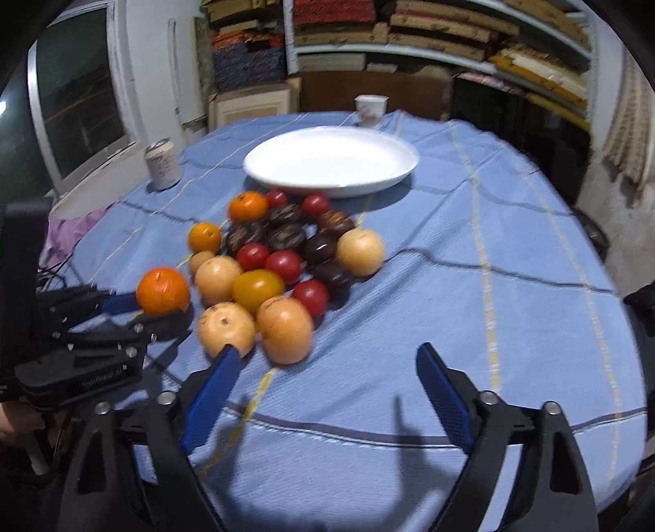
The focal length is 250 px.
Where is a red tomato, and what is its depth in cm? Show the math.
Location: (310, 292)
Edges: (300, 283), (325, 308)
Apparent size = sqrt((325 - 300)^2 + (308 - 283)^2) = 35 px
Real size: about 2.6 cm
Depth = focal length * real size / apparent size = 250 * 2.6 / 35 = 18.6 cm
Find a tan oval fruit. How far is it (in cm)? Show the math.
Location: (285, 324)
Edges: (279, 296), (293, 363)
Apparent size = sqrt((293 - 279)^2 + (363 - 296)^2) = 68 px
Real size: about 4.3 cm
Depth = focal length * real size / apparent size = 250 * 4.3 / 68 = 15.8 cm
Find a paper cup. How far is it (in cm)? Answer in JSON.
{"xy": [371, 106], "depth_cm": 48.7}
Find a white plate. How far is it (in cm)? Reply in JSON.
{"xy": [333, 161], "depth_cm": 37.7}
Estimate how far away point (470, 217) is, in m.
0.274
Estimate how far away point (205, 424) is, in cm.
6.9
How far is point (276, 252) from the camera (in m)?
0.207
